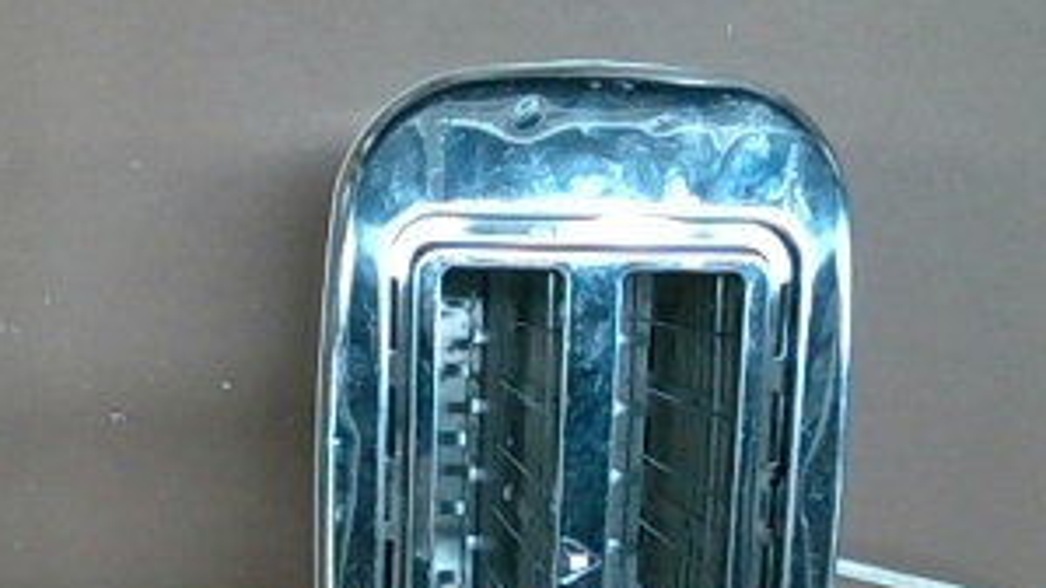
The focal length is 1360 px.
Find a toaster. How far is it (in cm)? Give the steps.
Position in the image: (585, 530)
Edge pixels: (321, 473), (841, 495)
Size in the image = √((841 - 321)² + (495 - 473)²) = 520 px
True size ≈ 15.5 cm
Depth = focal length · true size / size in the image = 1360 · 15.5 / 520 = 40.5 cm
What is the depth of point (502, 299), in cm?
48.1
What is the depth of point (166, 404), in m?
0.57
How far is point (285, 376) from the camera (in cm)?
57.2
